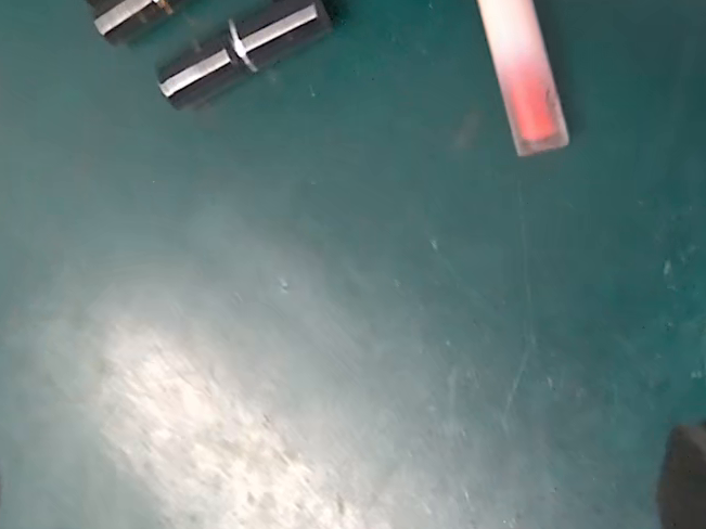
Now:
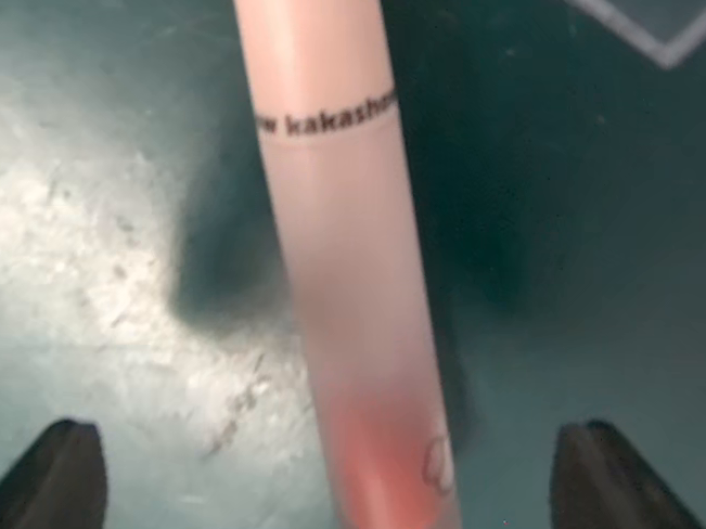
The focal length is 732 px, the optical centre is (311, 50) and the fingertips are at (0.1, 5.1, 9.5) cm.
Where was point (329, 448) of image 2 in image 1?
[505, 77]
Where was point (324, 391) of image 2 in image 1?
[503, 65]
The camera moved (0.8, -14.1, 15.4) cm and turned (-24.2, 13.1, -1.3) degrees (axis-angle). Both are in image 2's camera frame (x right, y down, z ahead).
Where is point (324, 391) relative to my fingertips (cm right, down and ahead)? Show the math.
Same point in image 1: (503, 65)
Lens distortion: small
With the camera's turn undone = (503, 65) rotated by (24.2, -13.1, 1.3) degrees = (341, -254)
Shift in y = -254 − 391 = -645 px
Pixels from centre = -254 − 50 = -304 px
Depth = (focal length × move down − pixels from centre × move ahead) ÷ shift = (732 × (-14.1) − (-304) × 15.4) ÷ (-645) = (-10321.2 − (-4681.6)) ÷ (-645) = -5639.6 ÷ (-645) = 8.7 cm
Right of the camera ≈ 0.2 cm
Down from the camera ≈ 3.8 cm
From the fingertips = (right, down, depth) − fingertips = (0.2, 3.8, 8.7) − (0.1, 5.1, 9.5) = (0.1, -1.3, -0.8) cm
Between the fingers? maybe
